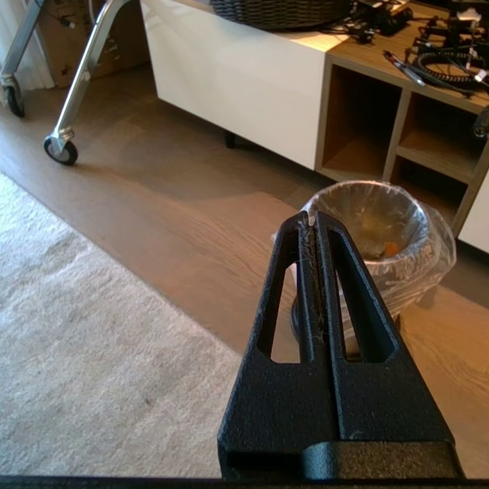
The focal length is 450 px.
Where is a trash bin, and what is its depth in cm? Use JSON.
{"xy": [398, 228], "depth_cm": 80.1}
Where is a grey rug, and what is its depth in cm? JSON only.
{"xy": [26, 367], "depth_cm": 88.7}
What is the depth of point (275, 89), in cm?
106.3
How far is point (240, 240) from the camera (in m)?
1.142
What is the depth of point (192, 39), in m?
1.144
